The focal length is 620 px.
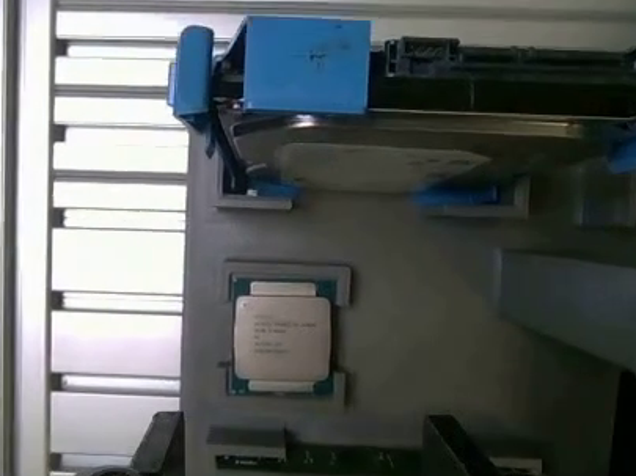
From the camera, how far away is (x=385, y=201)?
0.937ft

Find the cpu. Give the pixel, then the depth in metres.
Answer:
(281, 335), 0.269 metres

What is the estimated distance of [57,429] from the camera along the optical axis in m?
0.285

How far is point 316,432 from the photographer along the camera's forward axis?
286 millimetres

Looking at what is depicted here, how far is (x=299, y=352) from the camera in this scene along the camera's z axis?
0.270 m

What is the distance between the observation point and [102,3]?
0.283 meters

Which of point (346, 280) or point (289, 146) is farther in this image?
point (346, 280)

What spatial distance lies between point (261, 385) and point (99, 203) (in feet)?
0.373

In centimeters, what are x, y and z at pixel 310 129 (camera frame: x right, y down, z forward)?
(-0.2, -2.5, 14.2)

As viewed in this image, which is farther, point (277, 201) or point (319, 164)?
point (277, 201)

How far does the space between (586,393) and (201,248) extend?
186 mm

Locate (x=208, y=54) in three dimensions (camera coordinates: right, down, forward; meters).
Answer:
(-0.022, -0.037, 0.123)

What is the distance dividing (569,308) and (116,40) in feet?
0.731

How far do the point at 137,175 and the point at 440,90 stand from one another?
18.5 cm

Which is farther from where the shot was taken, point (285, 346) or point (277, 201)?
point (285, 346)

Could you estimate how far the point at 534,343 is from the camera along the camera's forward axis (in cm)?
29.0

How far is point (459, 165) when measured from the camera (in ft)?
0.635

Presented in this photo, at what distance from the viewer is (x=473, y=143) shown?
0.512 ft
